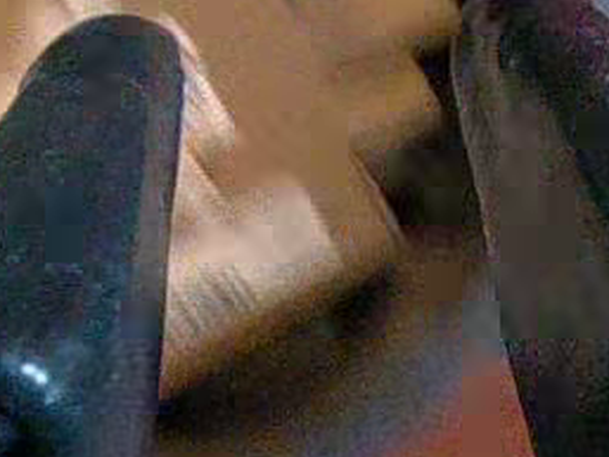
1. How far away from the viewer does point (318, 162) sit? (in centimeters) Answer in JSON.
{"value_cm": 35.8}
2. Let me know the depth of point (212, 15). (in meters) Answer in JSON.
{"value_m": 0.366}
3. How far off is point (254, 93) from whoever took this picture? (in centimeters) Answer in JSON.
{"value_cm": 36.3}
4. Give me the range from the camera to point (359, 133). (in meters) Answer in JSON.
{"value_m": 0.354}
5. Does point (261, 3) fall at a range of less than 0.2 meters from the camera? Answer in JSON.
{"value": false}
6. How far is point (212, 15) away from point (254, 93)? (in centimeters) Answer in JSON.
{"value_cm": 3.5}
